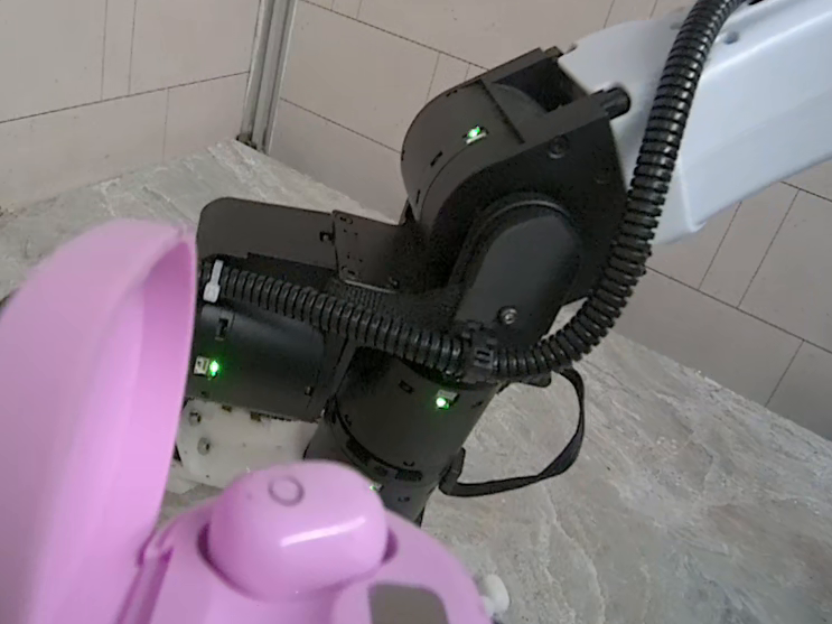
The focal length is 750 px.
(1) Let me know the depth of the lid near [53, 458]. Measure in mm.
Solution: 69 mm
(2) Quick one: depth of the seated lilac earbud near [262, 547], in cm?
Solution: 8.1 cm
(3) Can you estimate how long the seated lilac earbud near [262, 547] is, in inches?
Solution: 0.8 in
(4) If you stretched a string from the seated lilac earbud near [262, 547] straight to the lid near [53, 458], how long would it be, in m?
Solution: 0.025 m
